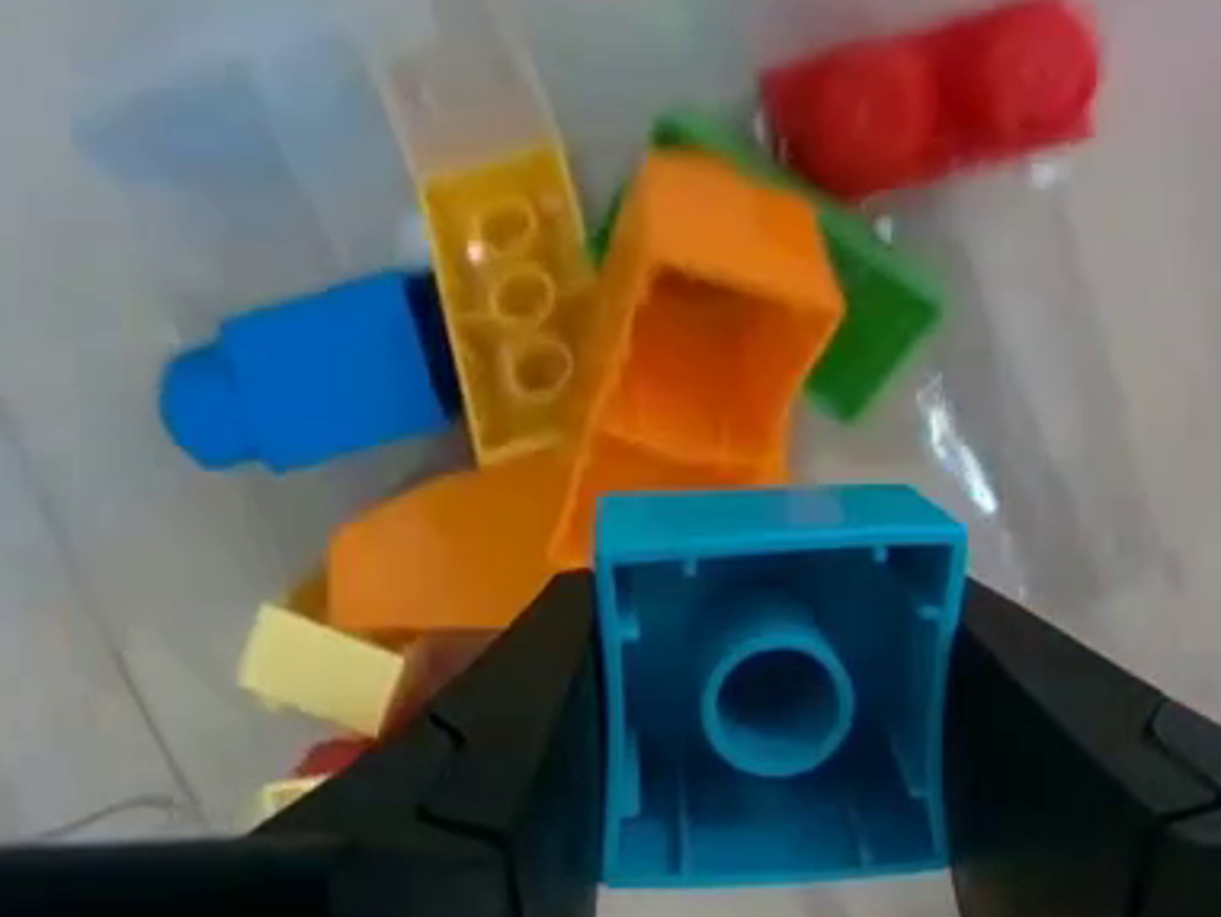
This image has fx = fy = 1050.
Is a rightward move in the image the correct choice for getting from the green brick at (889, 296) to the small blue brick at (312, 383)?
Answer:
No
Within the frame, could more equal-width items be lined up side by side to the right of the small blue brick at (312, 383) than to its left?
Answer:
Yes
